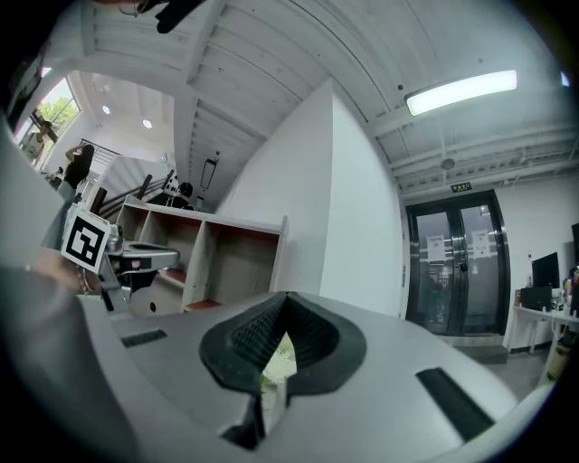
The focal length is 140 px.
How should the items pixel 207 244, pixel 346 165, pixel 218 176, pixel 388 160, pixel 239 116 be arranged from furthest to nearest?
pixel 218 176
pixel 388 160
pixel 239 116
pixel 346 165
pixel 207 244

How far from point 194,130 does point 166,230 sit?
2.22 metres

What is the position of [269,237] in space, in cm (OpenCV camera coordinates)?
(-6.7, 2.8, 43.1)

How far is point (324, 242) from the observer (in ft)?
1.36

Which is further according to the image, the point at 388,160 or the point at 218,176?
the point at 218,176

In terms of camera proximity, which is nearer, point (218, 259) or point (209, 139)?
point (218, 259)

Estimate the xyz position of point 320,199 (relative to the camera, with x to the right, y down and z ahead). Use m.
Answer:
(0.112, -0.108, 0.489)

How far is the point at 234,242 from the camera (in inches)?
19.39

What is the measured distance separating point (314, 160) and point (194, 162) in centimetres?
308.0

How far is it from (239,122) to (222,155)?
0.87 meters

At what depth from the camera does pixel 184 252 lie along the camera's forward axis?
490mm

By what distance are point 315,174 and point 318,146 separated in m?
0.20

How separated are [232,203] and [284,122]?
133.5 centimetres

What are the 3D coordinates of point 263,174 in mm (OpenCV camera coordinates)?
(-237, -491, 1166)

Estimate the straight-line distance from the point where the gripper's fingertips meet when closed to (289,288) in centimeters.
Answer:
38.9

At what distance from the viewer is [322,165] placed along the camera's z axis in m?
0.54

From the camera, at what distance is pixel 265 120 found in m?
1.47

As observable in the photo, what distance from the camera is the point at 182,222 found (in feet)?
1.69

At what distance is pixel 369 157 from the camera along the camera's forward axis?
0.89 metres

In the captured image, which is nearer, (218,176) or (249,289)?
(249,289)

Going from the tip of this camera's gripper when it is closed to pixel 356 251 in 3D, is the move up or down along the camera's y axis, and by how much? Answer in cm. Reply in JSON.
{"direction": "down", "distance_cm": 4.4}

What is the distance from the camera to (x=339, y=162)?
1.783ft

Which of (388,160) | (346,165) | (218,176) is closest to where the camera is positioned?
(346,165)

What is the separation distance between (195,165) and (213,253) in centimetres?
319.1

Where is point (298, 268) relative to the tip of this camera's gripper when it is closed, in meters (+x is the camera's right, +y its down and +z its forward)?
(0.037, 0.083, 0.354)

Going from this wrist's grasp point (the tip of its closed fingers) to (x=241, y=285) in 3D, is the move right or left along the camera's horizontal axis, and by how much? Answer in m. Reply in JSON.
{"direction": "left", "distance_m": 0.166}

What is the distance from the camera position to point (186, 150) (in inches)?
80.22
